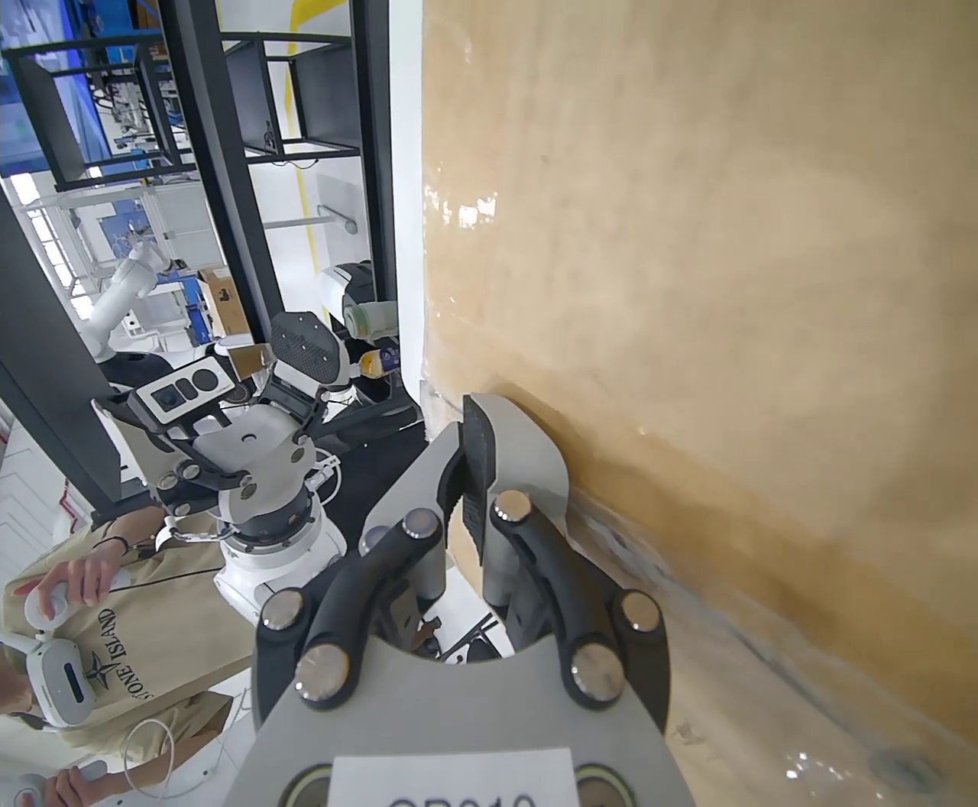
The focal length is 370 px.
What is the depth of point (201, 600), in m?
0.714
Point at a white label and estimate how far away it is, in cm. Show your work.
Location: (514, 777)
Edges: (331, 777), (574, 777)
Size in pixels = 574 - 331 = 243 px
Actual size ≈ 3.1 cm
Depth = focal length × actual size / size in pixels = 370 × 3.1 / 243 = 4.7 cm
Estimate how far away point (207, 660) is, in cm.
68.5
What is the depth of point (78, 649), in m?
0.629
